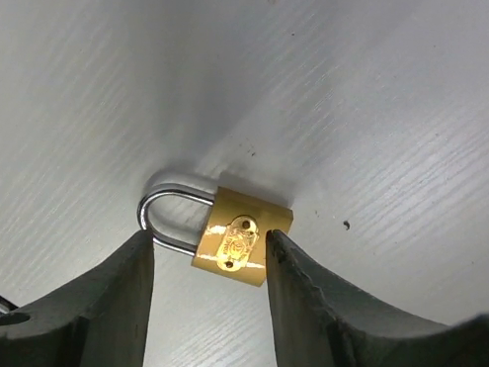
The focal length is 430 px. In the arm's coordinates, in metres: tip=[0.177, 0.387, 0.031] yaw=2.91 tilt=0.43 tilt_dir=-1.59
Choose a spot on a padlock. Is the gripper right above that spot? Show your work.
Padlock: pixel (228, 252)
Going straight down, the gripper lands at: (213, 209)
Offset right in the image ≈ 0.006 m
Offset up in the image ≈ -0.018 m
Image right, in the arm's axes = (cos(yaw), sin(yaw)) = (cos(2.91), sin(2.91)) = (-0.973, 0.230)
Image up, in the arm's axes = (-sin(yaw), cos(yaw)) = (-0.230, -0.973)
Move = offset right × image right + offset up × image up = 0.006 × (-0.973, 0.230) + (-0.018) × (-0.230, -0.973) = (-0.002, 0.019) m
Goal = tip + move = (0.177, 0.387) + (-0.002, 0.019) = (0.175, 0.406) m
Length of the move = √((-0.002)² + 0.019²) = 0.019 m
Lined up (within 0.02 m)? 0.019 < 0.02, so yes
